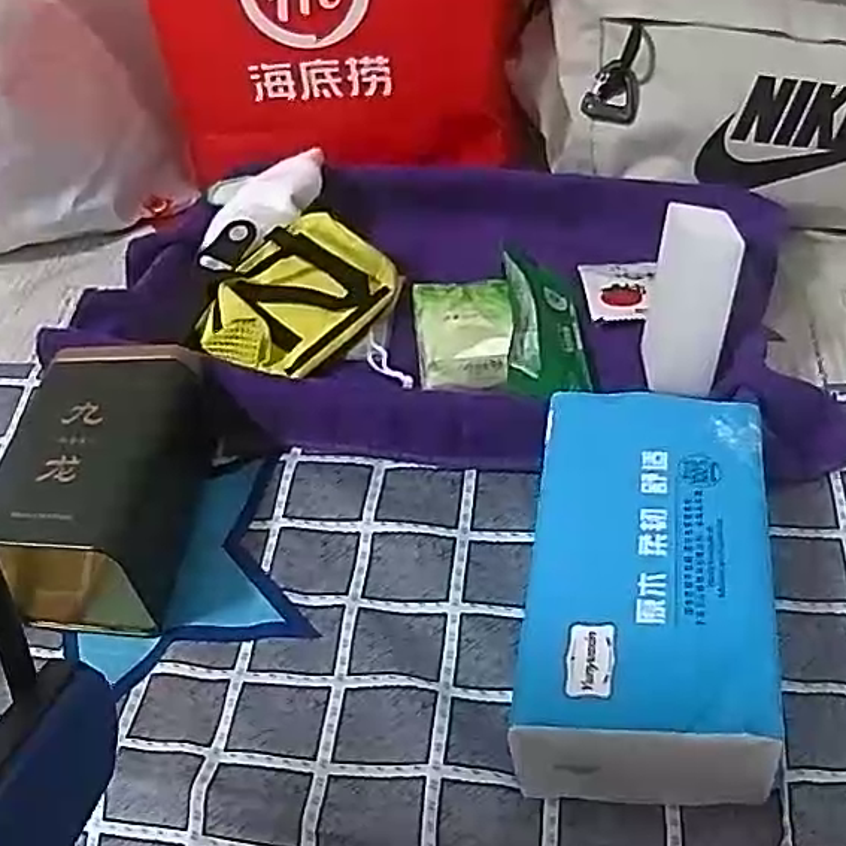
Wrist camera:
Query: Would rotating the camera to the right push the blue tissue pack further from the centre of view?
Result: no
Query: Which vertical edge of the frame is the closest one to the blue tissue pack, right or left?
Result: right
